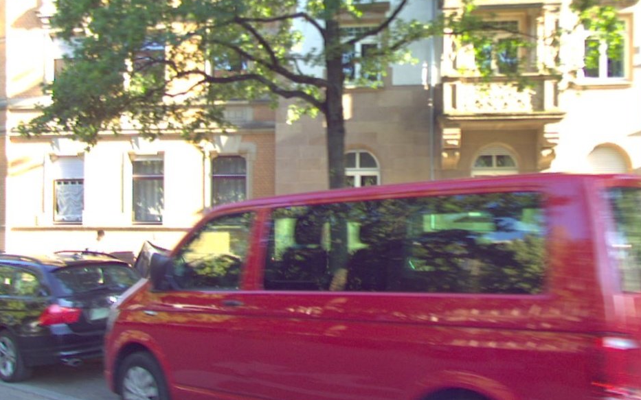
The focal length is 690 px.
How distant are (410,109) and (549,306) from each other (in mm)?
16462

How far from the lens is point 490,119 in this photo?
60.2 ft

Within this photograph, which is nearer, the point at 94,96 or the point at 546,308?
the point at 546,308

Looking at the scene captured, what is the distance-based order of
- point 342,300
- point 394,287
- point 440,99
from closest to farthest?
point 394,287, point 342,300, point 440,99

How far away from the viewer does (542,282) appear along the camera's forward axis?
3627 millimetres

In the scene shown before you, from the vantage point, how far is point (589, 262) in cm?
343

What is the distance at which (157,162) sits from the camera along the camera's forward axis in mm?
20782

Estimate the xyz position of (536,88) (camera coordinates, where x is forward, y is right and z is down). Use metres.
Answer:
(15.51, 4.79, -2.39)

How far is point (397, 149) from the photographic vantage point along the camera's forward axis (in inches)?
772

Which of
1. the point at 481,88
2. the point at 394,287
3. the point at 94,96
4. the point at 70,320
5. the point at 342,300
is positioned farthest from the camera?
the point at 481,88

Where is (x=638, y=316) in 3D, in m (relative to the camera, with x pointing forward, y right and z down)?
(3.36, 1.55, 0.55)

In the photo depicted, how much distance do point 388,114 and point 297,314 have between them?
1565 cm

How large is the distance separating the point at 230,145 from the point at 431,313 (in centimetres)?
1696

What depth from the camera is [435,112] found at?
19.6 meters

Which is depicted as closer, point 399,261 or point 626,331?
point 626,331

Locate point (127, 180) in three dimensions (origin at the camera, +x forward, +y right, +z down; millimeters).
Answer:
(20700, -5855, -561)

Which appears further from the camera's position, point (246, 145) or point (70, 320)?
point (246, 145)

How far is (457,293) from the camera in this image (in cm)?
384

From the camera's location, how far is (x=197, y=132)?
16767mm

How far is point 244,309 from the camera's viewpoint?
4.80 meters

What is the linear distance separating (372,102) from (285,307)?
15.6m

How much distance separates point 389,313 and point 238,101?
1340 cm

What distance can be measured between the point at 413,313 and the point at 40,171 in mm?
19322
